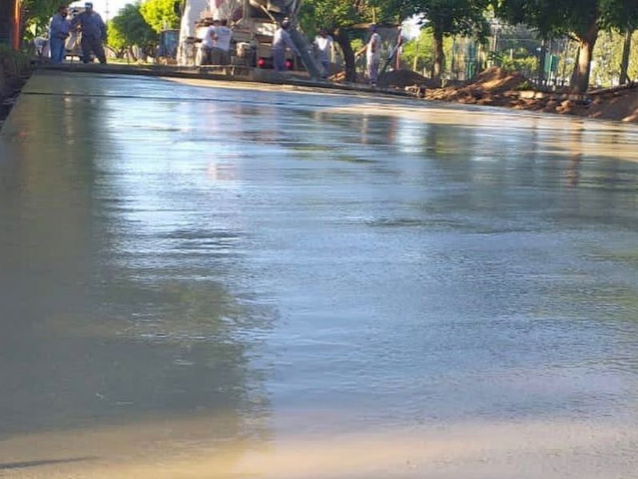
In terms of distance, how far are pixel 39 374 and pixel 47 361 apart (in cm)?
9

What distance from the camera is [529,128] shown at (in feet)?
35.7

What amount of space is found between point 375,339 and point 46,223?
1.82 metres

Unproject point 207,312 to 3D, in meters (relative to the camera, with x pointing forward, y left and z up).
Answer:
(2.69, 0.35, -0.23)

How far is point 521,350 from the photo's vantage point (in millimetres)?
2488

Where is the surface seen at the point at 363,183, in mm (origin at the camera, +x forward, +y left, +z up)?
(5262, -274, 348)

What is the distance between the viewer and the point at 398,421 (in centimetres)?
200

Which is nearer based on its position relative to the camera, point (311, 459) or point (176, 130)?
point (311, 459)

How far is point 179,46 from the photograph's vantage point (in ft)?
101

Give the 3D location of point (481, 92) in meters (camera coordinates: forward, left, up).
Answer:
(25.01, -4.77, 4.33)

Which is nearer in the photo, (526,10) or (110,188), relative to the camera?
(110,188)

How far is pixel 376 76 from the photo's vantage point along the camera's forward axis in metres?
25.8

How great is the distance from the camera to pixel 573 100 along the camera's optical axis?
68.1 ft

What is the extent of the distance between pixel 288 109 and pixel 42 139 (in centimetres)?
554

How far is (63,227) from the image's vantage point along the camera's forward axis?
143 inches

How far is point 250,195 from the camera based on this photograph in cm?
462

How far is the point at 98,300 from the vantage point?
2736mm

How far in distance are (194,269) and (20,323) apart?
0.78 m

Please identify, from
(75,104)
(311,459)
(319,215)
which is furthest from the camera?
(75,104)

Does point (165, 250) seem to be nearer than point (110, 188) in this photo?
Yes

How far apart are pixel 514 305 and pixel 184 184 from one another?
2.50 metres

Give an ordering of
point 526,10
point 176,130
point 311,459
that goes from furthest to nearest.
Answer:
point 526,10 > point 176,130 > point 311,459

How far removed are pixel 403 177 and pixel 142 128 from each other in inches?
122
